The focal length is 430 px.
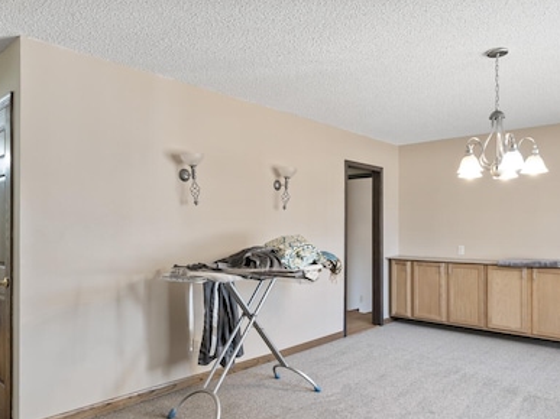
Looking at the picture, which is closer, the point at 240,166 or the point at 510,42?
the point at 510,42

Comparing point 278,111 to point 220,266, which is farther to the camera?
point 278,111

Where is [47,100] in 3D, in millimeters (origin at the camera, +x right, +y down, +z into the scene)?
(-1442, -673, 2777)

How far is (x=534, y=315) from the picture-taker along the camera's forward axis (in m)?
4.35

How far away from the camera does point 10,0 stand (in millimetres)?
2291

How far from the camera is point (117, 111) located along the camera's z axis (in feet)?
10.2

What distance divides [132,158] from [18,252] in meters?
0.96

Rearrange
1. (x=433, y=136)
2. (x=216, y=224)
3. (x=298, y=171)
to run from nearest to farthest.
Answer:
1. (x=216, y=224)
2. (x=298, y=171)
3. (x=433, y=136)

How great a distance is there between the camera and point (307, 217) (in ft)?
14.8

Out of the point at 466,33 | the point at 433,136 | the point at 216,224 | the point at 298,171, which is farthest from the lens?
the point at 433,136

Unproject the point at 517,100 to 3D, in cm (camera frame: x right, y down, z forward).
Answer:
(213, -98, 377)

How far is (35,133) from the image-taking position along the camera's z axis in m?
2.72

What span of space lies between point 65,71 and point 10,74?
1.03 ft

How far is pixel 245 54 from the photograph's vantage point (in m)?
2.91

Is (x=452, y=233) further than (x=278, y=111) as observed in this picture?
Yes

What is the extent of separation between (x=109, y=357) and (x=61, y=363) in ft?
0.99

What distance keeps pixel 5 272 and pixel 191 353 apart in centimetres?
142

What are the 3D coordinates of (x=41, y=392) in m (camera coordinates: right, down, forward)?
(-1.46, 1.13, 2.65)

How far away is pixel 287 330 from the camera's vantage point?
4.19 metres

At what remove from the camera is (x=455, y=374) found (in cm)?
348

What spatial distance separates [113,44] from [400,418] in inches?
119

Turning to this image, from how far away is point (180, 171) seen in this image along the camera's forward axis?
3425mm

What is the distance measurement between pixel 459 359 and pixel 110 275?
3169 millimetres
